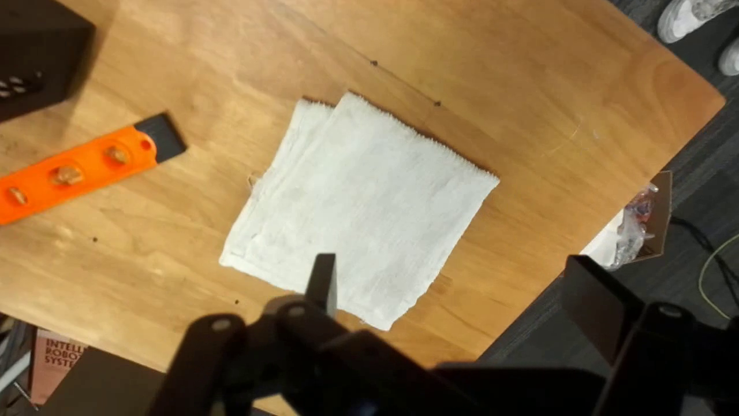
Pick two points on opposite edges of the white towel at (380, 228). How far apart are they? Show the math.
Real size ≈ 21.1 cm
Endpoints: (268, 169), (444, 262)
Size in the image = √((444 − 268)² + (262 − 169)²) = 199 px
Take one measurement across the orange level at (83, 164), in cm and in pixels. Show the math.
Real size ≈ 4.2 cm
Endpoints: (77, 147), (94, 189)
Size in the image = √((94 − 77)² + (189 − 147)²) = 45 px
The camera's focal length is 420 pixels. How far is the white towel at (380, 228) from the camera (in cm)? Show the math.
Distance = focal length × real size ÷ size in the image = 420 × 21.1 ÷ 199 = 44.5 cm
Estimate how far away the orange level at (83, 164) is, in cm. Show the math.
Distance = focal length × real size ÷ size in the image = 420 × 4.2 ÷ 45 = 39.2 cm
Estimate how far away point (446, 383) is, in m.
0.08
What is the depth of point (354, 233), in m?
0.45
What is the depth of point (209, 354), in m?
0.10
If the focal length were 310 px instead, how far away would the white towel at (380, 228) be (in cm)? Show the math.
Distance = focal length × real size ÷ size in the image = 310 × 21.1 ÷ 199 = 32.9 cm
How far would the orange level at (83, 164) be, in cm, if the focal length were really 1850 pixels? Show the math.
Distance = focal length × real size ÷ size in the image = 1850 × 4.2 ÷ 45 = 172.7 cm
